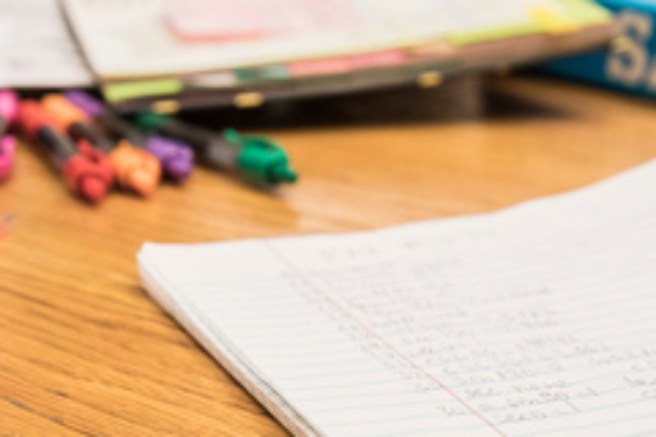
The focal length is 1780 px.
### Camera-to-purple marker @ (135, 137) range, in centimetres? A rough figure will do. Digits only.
81

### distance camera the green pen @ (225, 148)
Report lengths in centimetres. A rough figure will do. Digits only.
79

